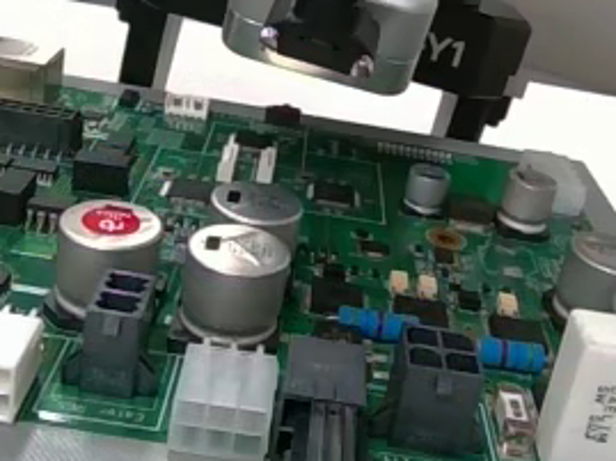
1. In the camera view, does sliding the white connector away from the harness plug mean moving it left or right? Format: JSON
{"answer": "left"}
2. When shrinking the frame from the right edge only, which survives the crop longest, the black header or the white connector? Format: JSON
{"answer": "the white connector"}
